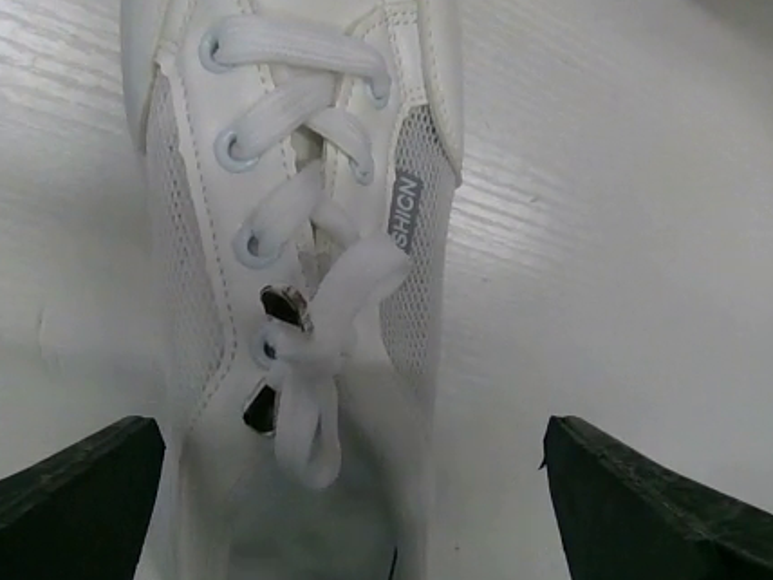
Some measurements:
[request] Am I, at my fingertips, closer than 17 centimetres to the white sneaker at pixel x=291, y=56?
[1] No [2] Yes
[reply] 2
